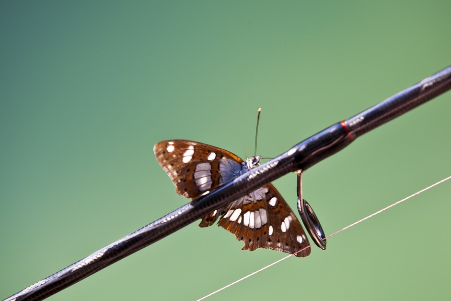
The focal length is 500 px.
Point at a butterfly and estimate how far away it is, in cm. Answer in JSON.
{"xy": [244, 210], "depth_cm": 15.4}
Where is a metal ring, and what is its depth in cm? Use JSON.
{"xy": [309, 218], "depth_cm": 12.9}
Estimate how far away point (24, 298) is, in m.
0.130
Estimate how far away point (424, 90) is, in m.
0.114
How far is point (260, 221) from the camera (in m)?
0.154
